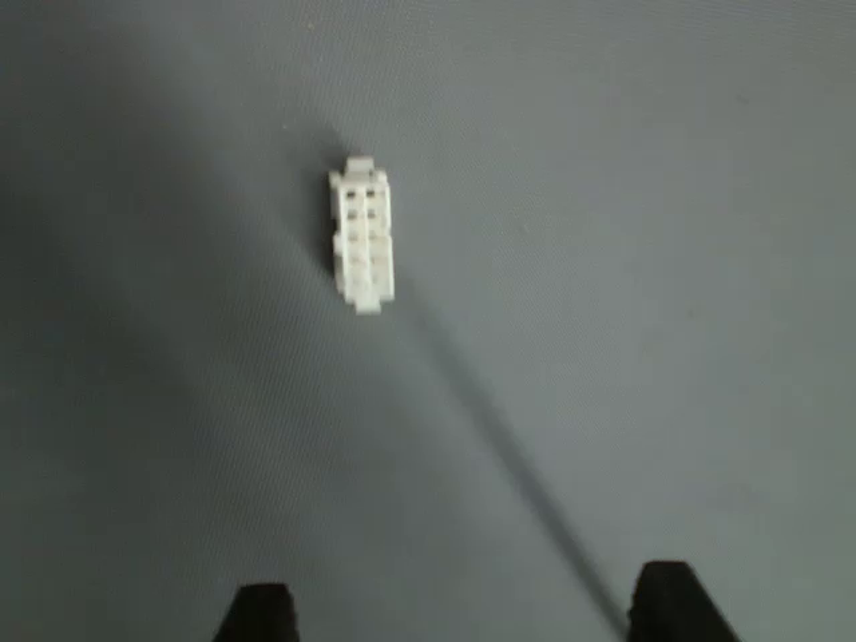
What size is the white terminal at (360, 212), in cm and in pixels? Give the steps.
Physical span ≈ 3.4 cm
Edges: (357, 157), (368, 312)
Span in the image = sqrt((368 - 357)^2 + (312 - 157)^2) = 155 px
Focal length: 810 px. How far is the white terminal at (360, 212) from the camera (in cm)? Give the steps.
Distance = focal length * physical span / span in the image = 810 * 3.4 / 155 = 17.8 cm
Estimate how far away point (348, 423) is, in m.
0.194
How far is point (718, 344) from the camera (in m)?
0.207
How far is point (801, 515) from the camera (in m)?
0.224
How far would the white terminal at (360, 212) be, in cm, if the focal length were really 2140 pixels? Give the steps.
Distance = focal length * physical span / span in the image = 2140 * 3.4 / 155 = 46.9 cm
